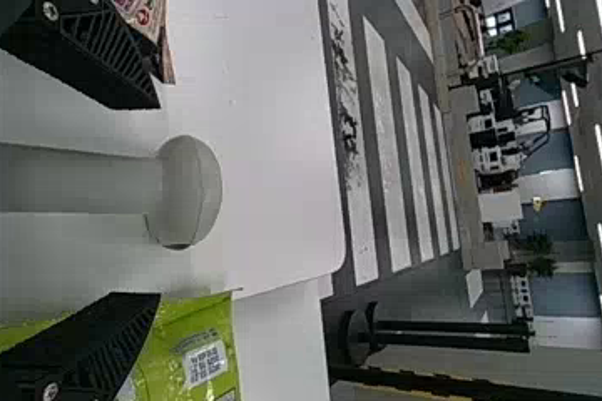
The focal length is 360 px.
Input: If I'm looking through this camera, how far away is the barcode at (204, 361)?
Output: 23 cm
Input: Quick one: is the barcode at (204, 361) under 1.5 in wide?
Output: yes
